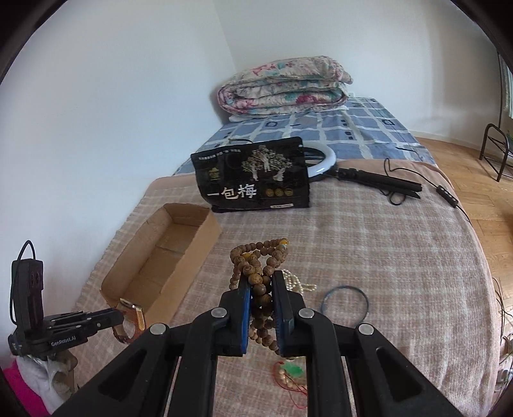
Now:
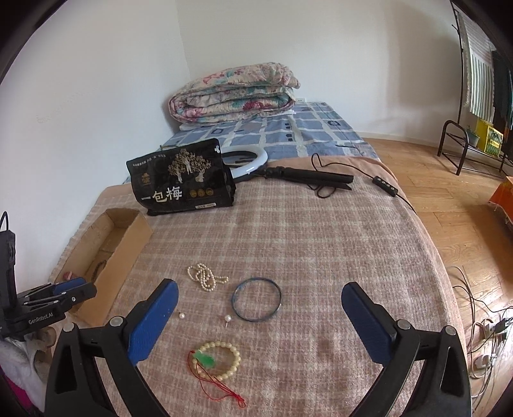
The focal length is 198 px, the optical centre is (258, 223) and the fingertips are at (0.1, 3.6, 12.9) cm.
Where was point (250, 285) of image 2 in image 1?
[338, 293]
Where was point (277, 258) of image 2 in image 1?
[362, 266]
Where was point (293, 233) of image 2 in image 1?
[374, 240]
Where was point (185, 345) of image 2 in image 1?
[270, 355]
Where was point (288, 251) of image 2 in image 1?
[371, 259]
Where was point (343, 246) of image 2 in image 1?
[418, 257]
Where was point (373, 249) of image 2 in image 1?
[442, 260]
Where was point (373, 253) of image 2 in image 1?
[442, 264]
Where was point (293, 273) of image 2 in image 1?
[377, 282]
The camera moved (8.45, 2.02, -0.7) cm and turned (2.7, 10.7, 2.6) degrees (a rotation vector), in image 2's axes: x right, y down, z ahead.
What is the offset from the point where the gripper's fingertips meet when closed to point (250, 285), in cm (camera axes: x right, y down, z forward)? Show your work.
Match in image 1: (338, 293)
Lens distortion: too large to triangulate
Estimated depth ≈ 27.9 cm
Right of the camera ≈ -1.1 cm
Down from the camera ≈ 9.1 cm
From the fingertips = (right, down, depth) - fingertips = (-1.1, 9.1, 27.9) - (0.1, 3.6, 12.9) = (-1.2, 5.5, 15.0) cm
If I closed now, would that point be between the fingertips? no
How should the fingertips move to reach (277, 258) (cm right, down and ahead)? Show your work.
Match in image 1: (362, 266)
Lens distortion: too large to triangulate
Estimated depth ≈ 30.5 cm
Right of the camera ≈ 3.1 cm
Down from the camera ≈ 5.5 cm
From the fingertips = (right, down, depth) - fingertips = (3.1, 5.5, 30.5) - (0.1, 3.6, 12.9) = (3.0, 1.9, 17.6) cm
If I closed now, would that point be between the fingertips? no
